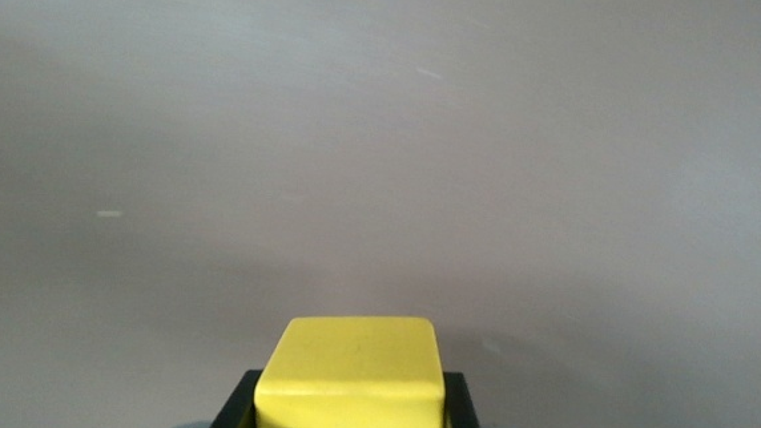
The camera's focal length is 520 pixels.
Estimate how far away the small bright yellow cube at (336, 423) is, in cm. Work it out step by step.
True size ≈ 4.9 cm
Endpoints: (256, 423), (447, 423)
Size in the image = 447 - 256 = 191 px
Distance from the camera = focal length · true size / size in the image = 520 · 4.9 / 191 = 13.3 cm
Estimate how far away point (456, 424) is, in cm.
12.5
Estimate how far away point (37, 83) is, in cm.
28.2
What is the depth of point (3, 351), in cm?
29.9
